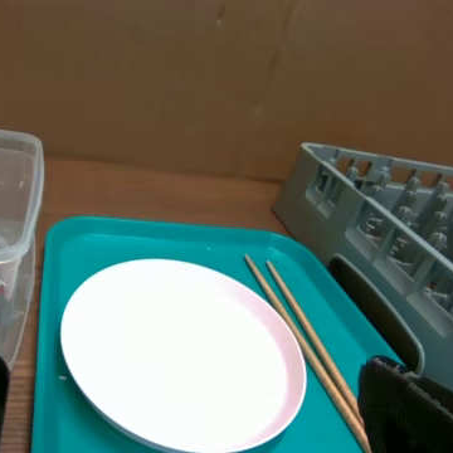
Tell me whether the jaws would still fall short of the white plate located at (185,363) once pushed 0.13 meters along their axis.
yep

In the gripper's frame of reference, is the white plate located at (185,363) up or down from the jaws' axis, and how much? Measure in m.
down: 0.157 meters

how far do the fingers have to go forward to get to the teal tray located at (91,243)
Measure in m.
approx. 0.301 meters

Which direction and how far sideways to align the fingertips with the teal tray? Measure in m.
left: 0.077 meters

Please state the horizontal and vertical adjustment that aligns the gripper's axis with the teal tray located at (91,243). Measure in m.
left: 0.077 meters / down: 0.128 meters

